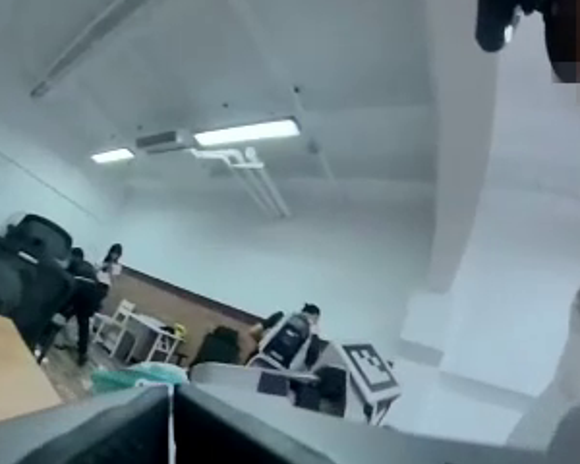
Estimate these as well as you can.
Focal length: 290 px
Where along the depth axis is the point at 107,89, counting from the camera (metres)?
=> 3.30 metres
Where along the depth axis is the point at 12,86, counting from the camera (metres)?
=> 3.05 metres
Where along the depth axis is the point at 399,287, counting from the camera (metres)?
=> 3.17 metres
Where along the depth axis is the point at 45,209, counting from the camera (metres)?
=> 3.88 metres
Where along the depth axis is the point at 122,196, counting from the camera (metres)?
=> 5.12 metres
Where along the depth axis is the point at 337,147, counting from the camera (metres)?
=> 3.38 metres
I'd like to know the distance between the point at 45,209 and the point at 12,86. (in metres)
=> 2.34 metres
